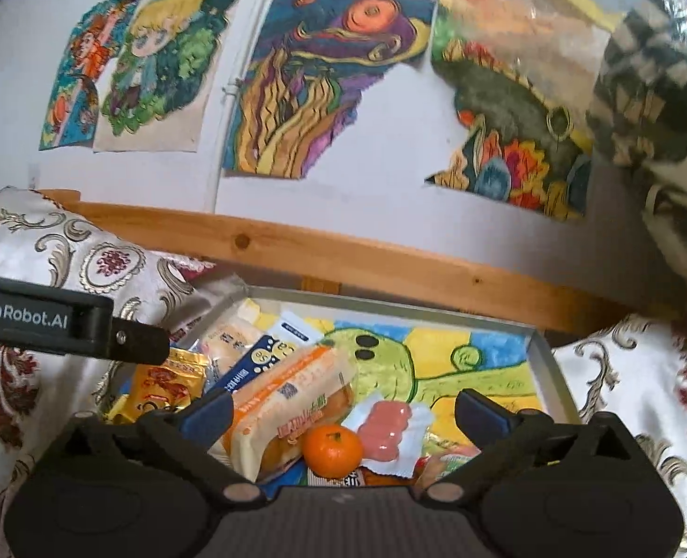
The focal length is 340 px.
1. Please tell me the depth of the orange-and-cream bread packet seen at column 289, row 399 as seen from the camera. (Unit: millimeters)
I'd say 203 mm.
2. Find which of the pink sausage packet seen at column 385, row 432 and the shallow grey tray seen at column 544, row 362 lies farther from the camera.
Farther: the shallow grey tray
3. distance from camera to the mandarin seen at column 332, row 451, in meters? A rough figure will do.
Its depth is about 0.19 m.
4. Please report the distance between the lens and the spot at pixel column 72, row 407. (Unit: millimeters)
Roughly 207 mm.
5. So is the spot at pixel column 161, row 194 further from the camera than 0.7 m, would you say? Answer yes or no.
No.
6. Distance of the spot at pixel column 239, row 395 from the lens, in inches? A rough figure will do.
The depth is 9 in.
